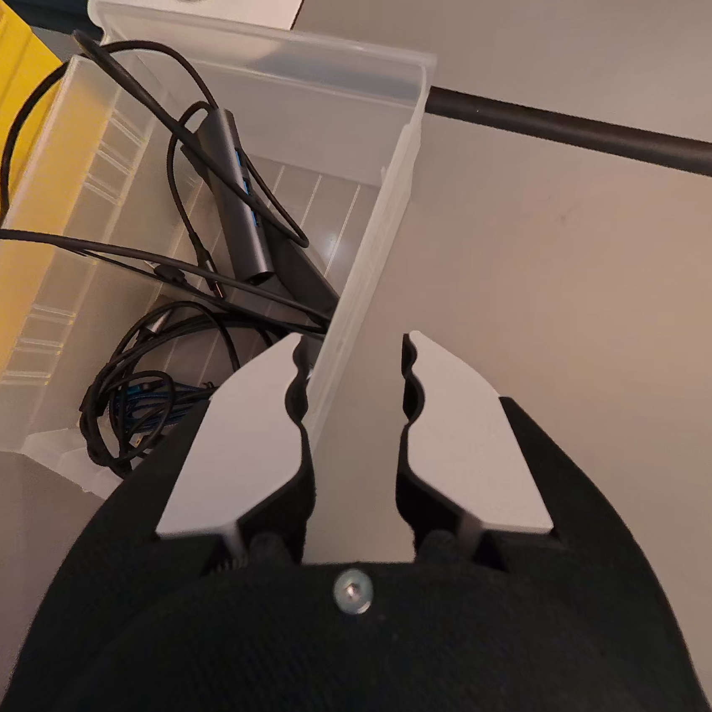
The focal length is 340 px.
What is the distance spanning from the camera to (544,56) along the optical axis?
0.25 meters

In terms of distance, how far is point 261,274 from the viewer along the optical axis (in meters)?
0.21

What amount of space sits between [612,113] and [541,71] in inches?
2.40

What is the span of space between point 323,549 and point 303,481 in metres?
0.21

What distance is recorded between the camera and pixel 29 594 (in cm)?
28.7

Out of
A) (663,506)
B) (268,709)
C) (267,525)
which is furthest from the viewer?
(663,506)

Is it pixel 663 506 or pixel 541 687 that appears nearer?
pixel 541 687

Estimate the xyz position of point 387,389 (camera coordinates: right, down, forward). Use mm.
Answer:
(23, 24, 249)

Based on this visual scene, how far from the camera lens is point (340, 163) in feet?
0.85

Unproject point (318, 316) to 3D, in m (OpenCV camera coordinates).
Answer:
(-0.022, -0.023, 0.199)

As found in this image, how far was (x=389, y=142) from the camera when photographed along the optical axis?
21.9 centimetres

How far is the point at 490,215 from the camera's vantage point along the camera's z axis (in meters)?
0.25

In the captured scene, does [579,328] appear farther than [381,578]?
Yes

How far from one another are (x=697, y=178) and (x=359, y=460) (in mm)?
300

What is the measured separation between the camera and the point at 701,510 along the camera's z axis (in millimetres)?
205

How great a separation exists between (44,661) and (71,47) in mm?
524

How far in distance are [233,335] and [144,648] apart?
0.25 metres

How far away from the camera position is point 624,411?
0.718 feet

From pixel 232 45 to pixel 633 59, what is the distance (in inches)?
10.83

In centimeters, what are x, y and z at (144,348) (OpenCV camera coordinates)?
(-16.3, -0.6, 26.0)

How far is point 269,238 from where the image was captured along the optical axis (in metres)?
0.22

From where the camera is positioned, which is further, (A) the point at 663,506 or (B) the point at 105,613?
(A) the point at 663,506

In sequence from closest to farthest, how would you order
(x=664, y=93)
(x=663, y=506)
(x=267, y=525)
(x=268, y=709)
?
(x=268, y=709)
(x=267, y=525)
(x=663, y=506)
(x=664, y=93)
